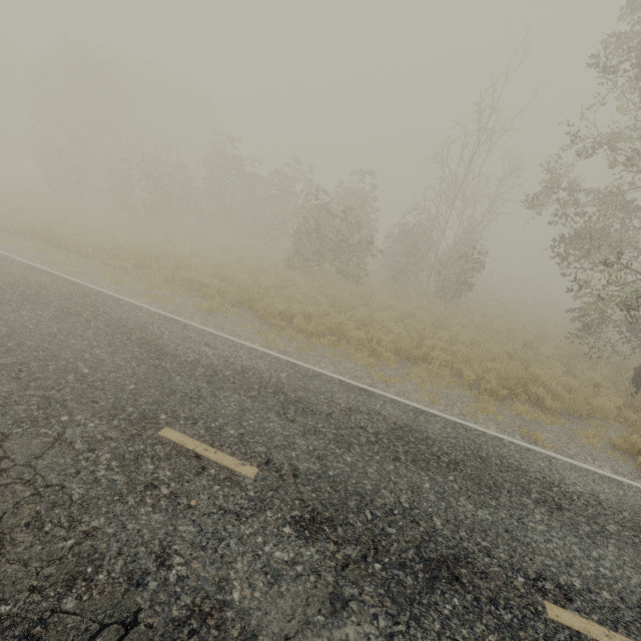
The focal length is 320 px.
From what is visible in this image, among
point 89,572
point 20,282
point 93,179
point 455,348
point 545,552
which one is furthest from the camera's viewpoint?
point 93,179

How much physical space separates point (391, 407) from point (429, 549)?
311cm

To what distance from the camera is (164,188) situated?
72.3ft

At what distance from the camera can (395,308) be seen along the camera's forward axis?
15102 millimetres

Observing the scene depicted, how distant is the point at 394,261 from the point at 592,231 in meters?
15.4

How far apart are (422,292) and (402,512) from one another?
1732 cm

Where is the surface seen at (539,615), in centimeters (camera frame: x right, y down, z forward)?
(226, 304, 330)

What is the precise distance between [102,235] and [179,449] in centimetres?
1383

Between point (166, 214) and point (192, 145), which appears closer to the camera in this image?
point (166, 214)

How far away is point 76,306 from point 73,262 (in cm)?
493

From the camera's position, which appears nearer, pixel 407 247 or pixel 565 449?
pixel 565 449

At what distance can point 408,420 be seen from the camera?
6.35m

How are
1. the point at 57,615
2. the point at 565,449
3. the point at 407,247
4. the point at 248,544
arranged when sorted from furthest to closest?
the point at 407,247
the point at 565,449
the point at 248,544
the point at 57,615

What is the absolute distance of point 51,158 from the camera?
2297 cm

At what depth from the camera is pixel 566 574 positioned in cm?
383

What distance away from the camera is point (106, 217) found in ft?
66.5

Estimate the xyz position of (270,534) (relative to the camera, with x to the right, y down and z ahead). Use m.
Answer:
(-0.54, 2.32, 3.47)

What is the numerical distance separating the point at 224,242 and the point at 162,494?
19.3m

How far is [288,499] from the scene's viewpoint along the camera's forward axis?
393 centimetres

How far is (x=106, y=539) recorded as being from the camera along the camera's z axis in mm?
3072

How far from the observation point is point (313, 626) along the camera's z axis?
9.17ft
